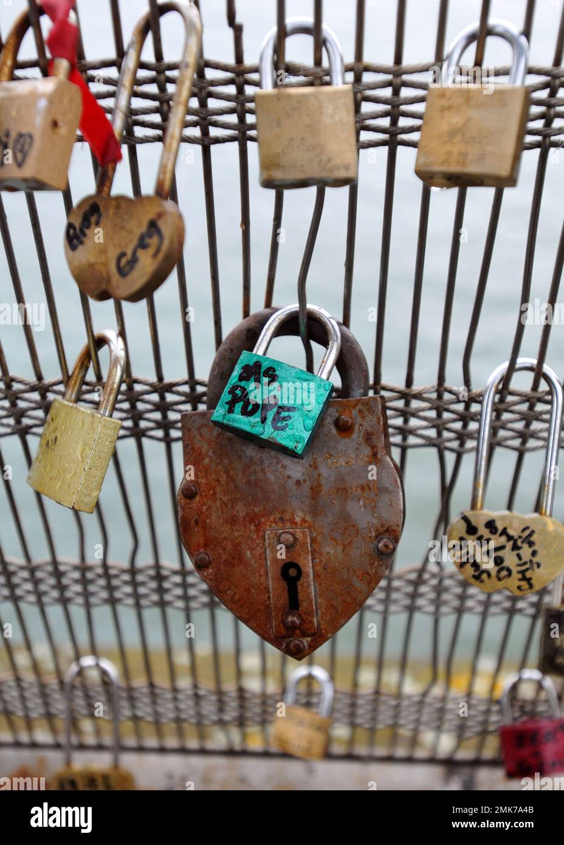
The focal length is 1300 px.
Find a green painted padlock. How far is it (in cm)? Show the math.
Location: (279, 389)
Opposite edges: (250, 439), (324, 310)
Apparent span = √((324 − 250)² + (439 − 310)²) = 149 px
Actual span ≈ 5.8 cm
Depth = focal length × actual span ÷ apparent span = 1300 × 5.8 ÷ 149 = 50.6 cm
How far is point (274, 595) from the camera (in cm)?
53.9
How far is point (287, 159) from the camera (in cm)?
47.5
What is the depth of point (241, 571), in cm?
54.2
